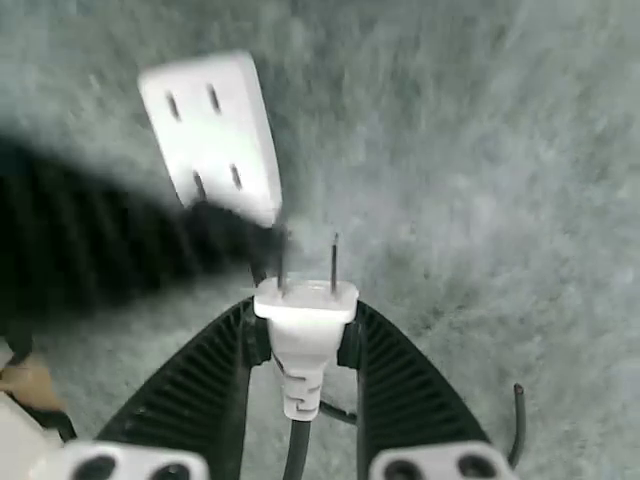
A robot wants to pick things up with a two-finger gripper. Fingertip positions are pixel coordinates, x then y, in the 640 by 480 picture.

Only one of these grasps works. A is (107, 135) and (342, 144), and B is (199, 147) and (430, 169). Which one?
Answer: A

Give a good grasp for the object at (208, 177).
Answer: [[147, 154], [305, 130]]

